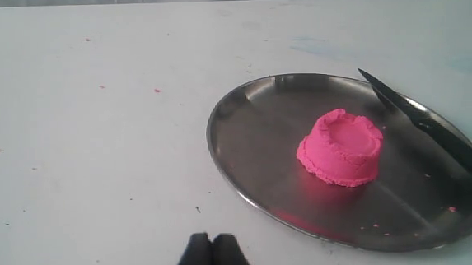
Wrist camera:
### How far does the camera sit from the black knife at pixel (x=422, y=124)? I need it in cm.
41.5 centimetres

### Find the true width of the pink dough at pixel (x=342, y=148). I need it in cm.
6.5 centimetres

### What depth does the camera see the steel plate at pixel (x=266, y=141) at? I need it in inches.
15.7 inches

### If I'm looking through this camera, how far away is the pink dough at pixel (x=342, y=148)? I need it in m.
0.348 metres

